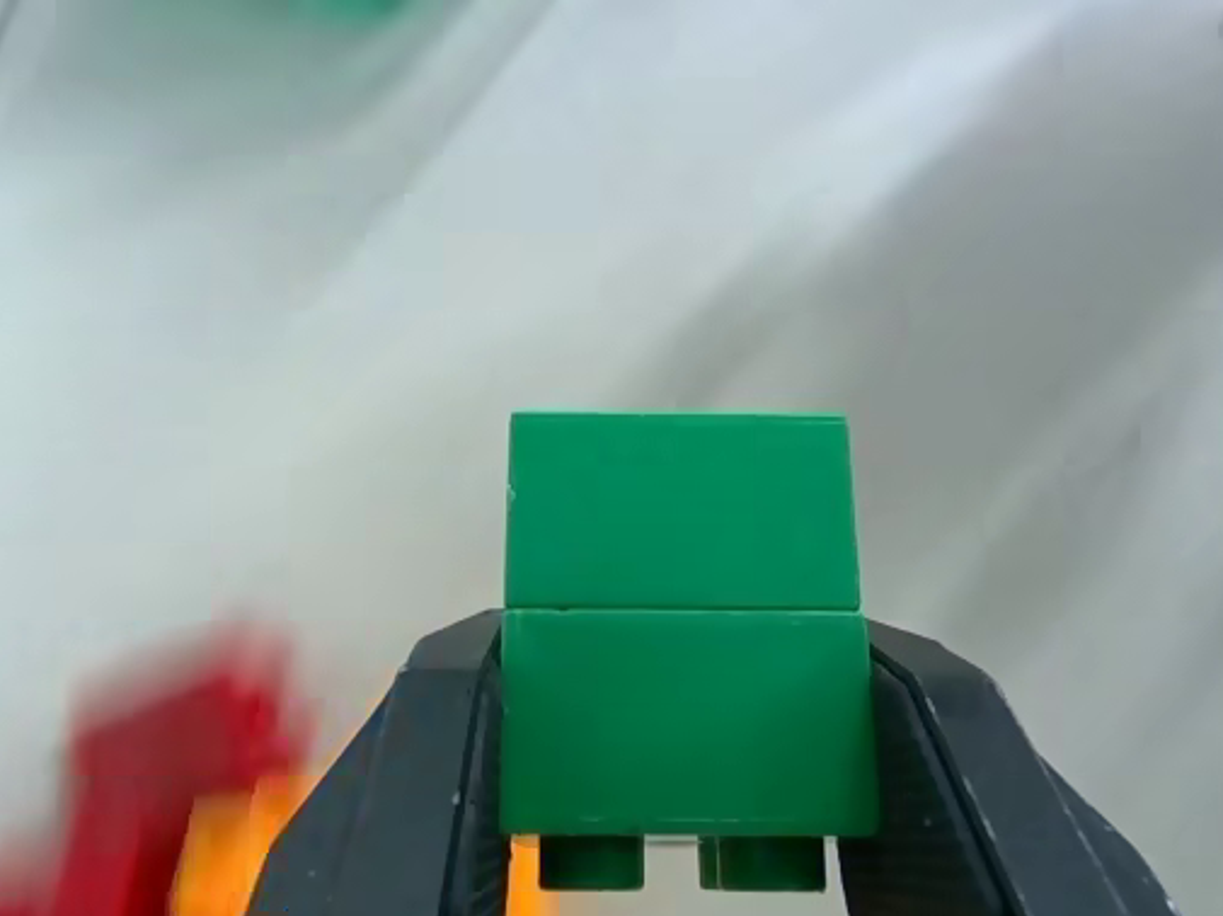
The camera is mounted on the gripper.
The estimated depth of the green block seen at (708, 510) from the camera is 0.09 m.
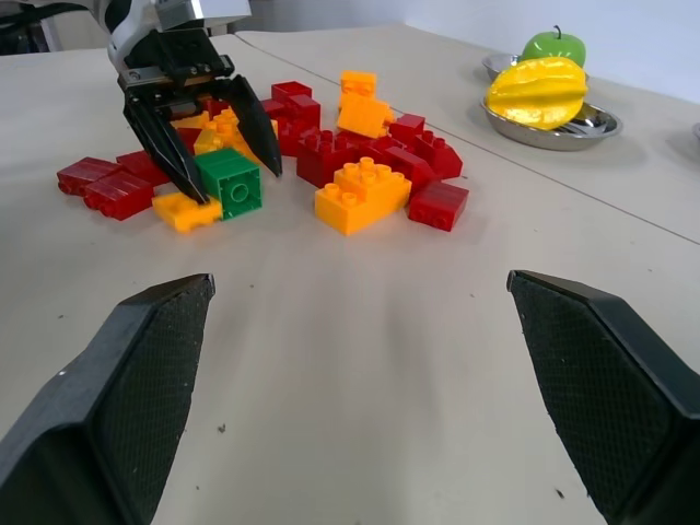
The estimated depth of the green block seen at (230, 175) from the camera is 0.26 m.
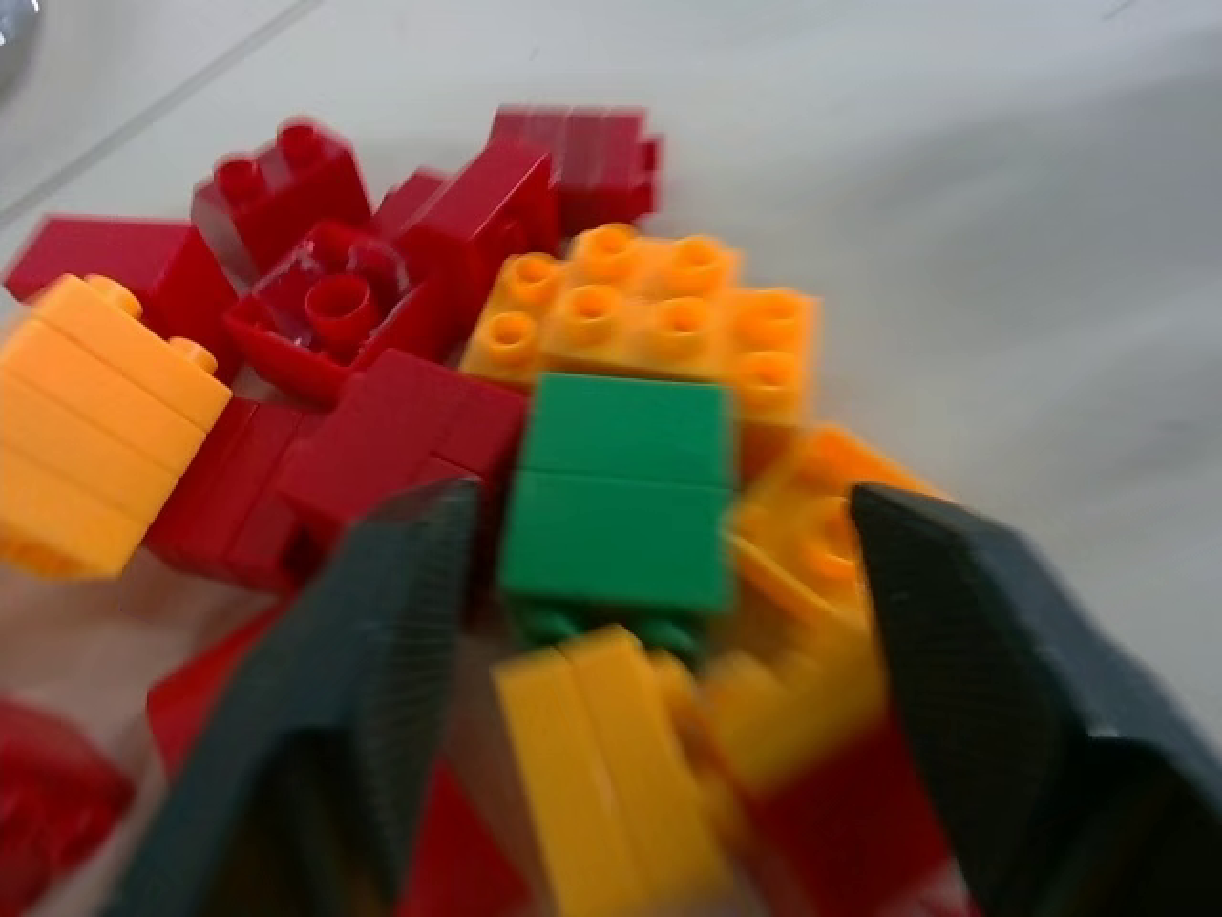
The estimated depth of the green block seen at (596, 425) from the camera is 0.12 m.
